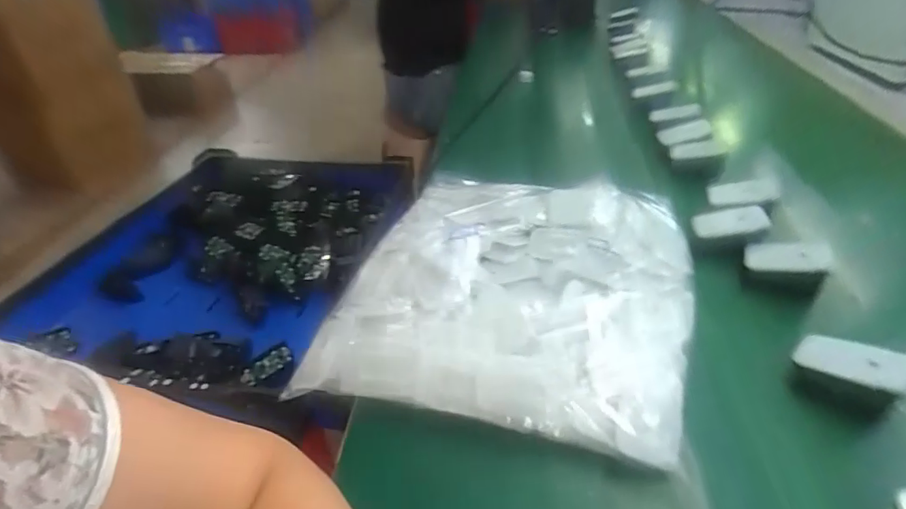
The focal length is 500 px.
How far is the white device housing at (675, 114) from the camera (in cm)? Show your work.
Endpoints: (648, 117), (701, 109)
Real span: about 7.9 cm
Apparent span = sqrt((701 - 648)^2 + (117 - 109)^2) = 54 px
Depth = focal length * real span / apparent span = 500 * 7.9 / 54 = 73.1 cm
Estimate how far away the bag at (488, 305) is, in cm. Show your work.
Endpoints: (282, 394), (683, 394)
Real span: about 36.3 cm
Apparent span = 683 - 282 = 401 px
Depth = focal length * real span / apparent span = 500 * 36.3 / 401 = 45.3 cm
